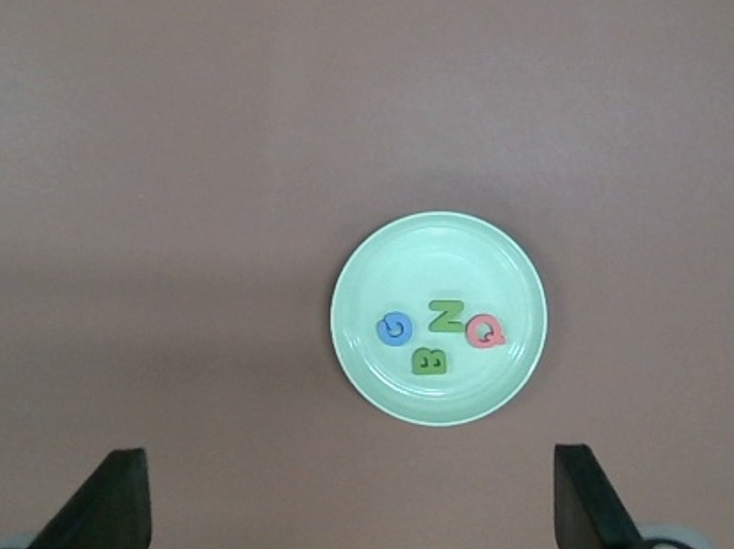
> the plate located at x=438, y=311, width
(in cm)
Maybe 19.8 cm.
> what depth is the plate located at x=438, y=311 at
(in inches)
Around 25.5 in.
